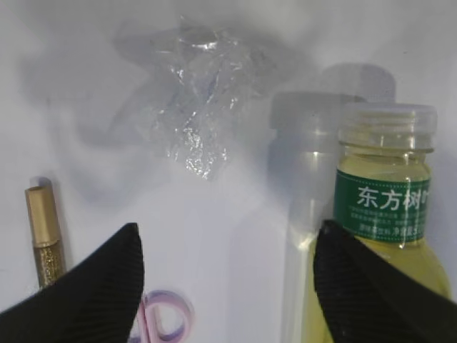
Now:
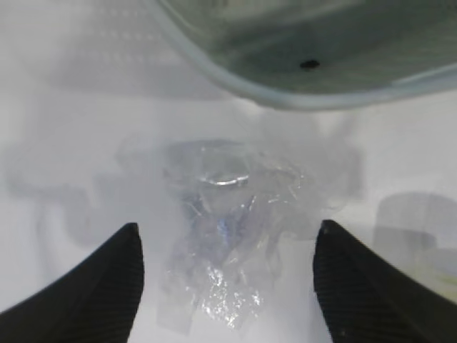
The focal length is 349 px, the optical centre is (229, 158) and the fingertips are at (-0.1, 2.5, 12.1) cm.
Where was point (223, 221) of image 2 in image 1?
[198, 81]
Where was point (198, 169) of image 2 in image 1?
[178, 34]
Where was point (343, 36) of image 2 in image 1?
out of view
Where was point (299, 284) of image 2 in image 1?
[256, 137]
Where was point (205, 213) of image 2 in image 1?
[183, 72]
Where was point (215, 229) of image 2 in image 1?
[192, 89]
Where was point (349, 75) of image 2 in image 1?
out of view
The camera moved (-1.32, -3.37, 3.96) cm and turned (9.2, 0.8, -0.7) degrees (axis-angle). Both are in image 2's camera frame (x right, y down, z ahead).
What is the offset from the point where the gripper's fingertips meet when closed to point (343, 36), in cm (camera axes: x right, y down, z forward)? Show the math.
Same point in image 1: out of view, so can't triangulate
Depth ≈ 14.5 cm
Right of the camera = (x − centre x) × depth / focal length = (343 − 229) × 14.5 / 349 = 4.7 cm
Down from the camera = (y − centre y) × depth / focal length = (36 − 158) × 14.5 / 349 = -5.1 cm
Offset = (right, down, depth) − fingertips = (4.7, -5.1, 14.5) − (-0.1, 2.5, 12.1) = (4.8, -7.6, 2.4) cm
Between the fingers? no
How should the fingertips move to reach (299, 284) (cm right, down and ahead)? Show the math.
Same point in image 1: (256, 137)
Lens distortion: small
With the camera's turn undone = (256, 137) rotated by (-9.2, -0.8, 0.7) degrees = (251, 193)
Shift in y = 193 − 284 = -91 px
Pixels from centre = 193 − 158 = 35 px
Depth = (focal length × move down − pixels from centre × move ahead) / shift = (349 × (-3.37) − 35 × 3.96) / (-91) = (-1176.13 − 138.6) / (-91) = -1314.73 / (-91) = 14.4 cm
Right of the camera = (x − centre x) × depth / focal length = (299 − 229) × 14.4 / 349 = 2.9 cm
Down from the camera = (y − centre y) × depth / focal length = (284 − 158) × 14.4 / 349 = 5.2 cm
Offset = (right, down, depth) − fingertips = (2.9, 5.2, 14.4) − (-0.1, 2.5, 12.1) = (3.0, 2.7, 2.3) cm
Between the fingers? no
